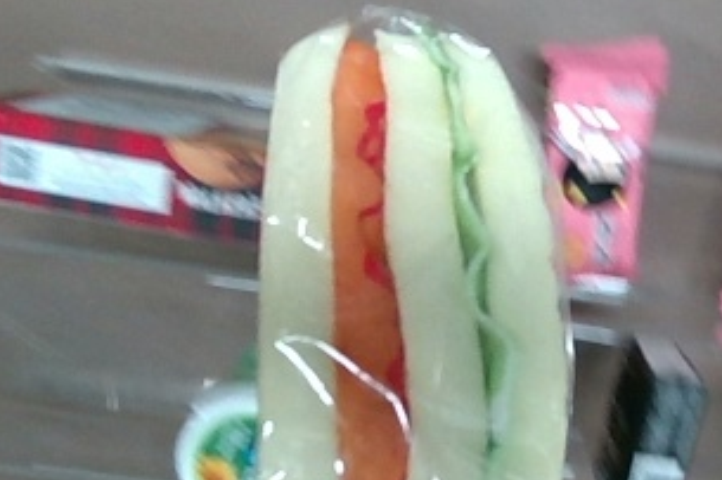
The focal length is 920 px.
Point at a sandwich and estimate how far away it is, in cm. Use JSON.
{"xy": [413, 322], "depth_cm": 14.2}
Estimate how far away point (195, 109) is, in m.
0.478
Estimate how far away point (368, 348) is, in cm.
14.0
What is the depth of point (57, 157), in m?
0.381
